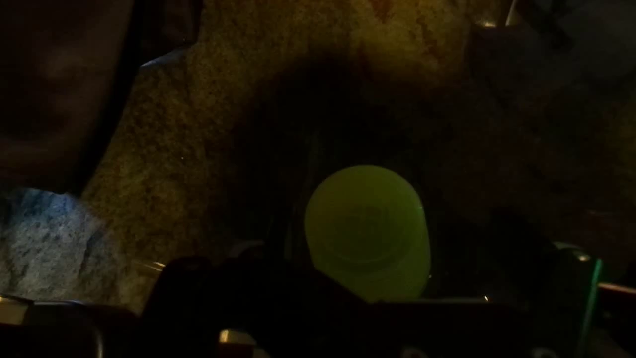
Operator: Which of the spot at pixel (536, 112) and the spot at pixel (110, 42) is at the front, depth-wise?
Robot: The spot at pixel (536, 112)
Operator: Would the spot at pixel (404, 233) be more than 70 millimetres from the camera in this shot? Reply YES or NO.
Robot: YES
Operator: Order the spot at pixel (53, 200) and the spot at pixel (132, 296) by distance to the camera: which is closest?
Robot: The spot at pixel (132, 296)
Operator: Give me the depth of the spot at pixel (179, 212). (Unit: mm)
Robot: 289 millimetres
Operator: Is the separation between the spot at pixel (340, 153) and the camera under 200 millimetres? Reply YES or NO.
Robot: NO
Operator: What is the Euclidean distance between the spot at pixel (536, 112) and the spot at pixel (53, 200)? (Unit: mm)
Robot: 398 millimetres
